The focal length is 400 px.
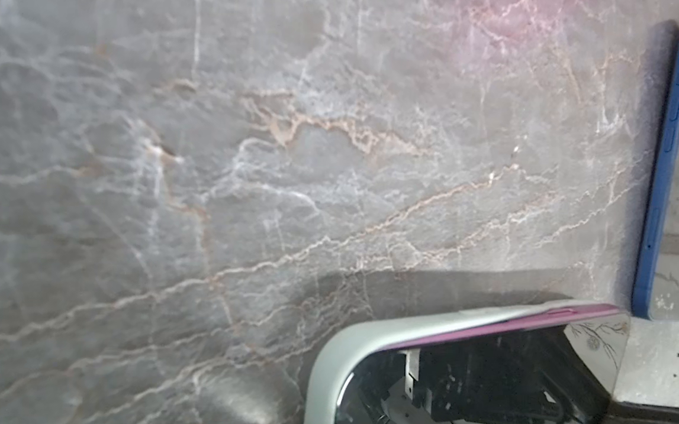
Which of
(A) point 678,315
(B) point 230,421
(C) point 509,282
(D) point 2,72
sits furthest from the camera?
(A) point 678,315

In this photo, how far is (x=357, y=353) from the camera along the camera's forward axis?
92 millimetres

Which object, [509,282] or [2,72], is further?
[509,282]

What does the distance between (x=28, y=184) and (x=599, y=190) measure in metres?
0.20

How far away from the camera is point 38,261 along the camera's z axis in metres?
0.07

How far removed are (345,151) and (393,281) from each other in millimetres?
37

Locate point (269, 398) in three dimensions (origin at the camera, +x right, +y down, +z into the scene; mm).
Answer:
(-17, 42, 91)

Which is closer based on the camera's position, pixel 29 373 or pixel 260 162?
pixel 29 373

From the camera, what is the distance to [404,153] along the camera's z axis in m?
0.11

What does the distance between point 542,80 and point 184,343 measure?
5.67 inches

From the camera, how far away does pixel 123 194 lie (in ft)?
0.24

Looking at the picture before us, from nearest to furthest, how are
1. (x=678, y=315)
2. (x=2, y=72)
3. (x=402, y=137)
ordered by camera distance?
(x=2, y=72)
(x=402, y=137)
(x=678, y=315)

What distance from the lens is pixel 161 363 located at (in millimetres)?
77

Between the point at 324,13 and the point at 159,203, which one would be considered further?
the point at 324,13

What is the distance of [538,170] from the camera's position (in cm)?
15.1

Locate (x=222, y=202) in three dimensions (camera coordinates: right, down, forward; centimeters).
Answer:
(-2.5, -0.2, 8.4)

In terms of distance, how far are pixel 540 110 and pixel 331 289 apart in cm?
10.3

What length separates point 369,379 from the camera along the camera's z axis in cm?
9.4

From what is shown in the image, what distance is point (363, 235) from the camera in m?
0.11

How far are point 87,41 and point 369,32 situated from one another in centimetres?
6.4

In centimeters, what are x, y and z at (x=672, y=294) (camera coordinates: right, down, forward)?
(18.0, 4.3, 21.7)

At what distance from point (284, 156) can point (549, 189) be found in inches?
4.44

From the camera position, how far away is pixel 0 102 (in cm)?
6.3
